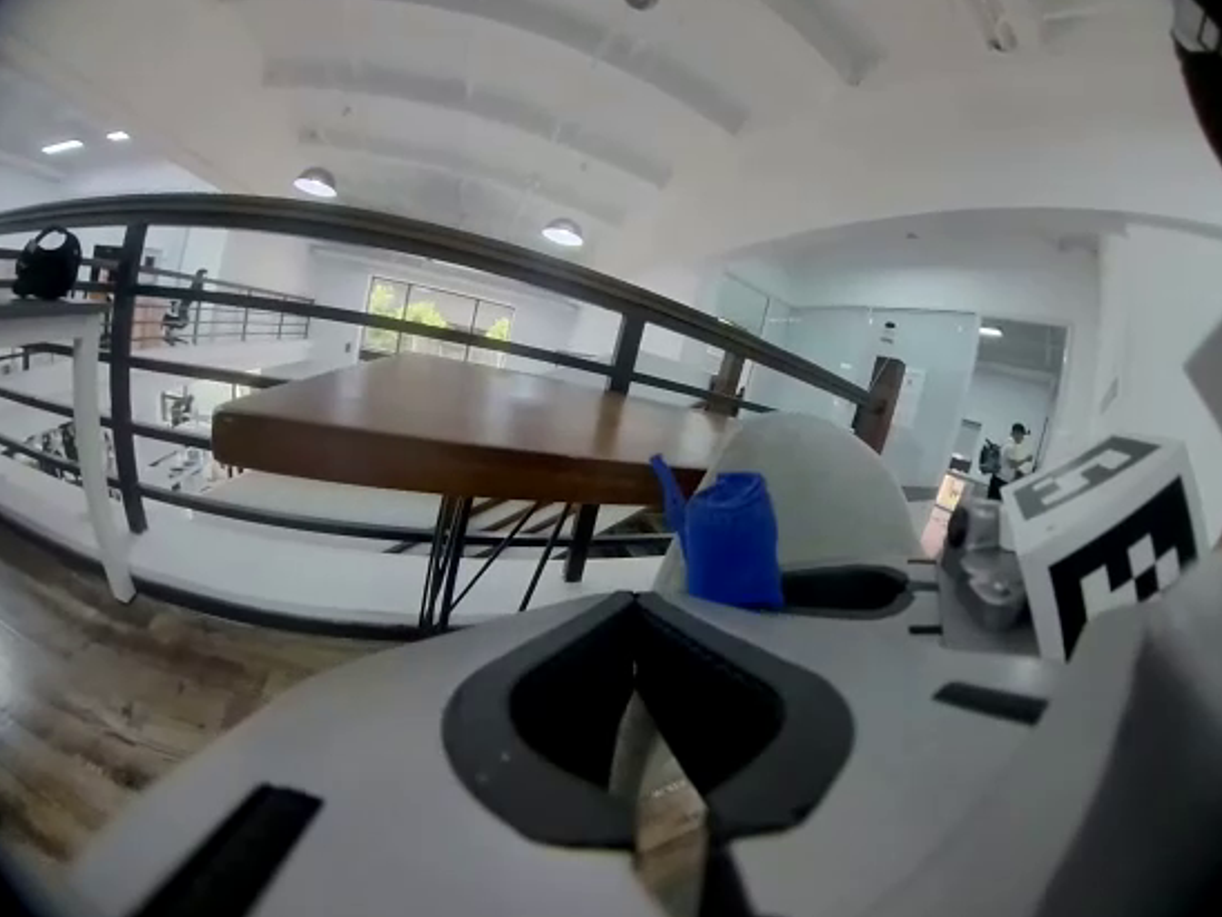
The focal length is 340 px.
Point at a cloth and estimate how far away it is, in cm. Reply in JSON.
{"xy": [734, 541], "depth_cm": 13.4}
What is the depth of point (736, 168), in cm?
282.1
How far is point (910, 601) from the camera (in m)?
0.11
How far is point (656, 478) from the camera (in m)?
0.21
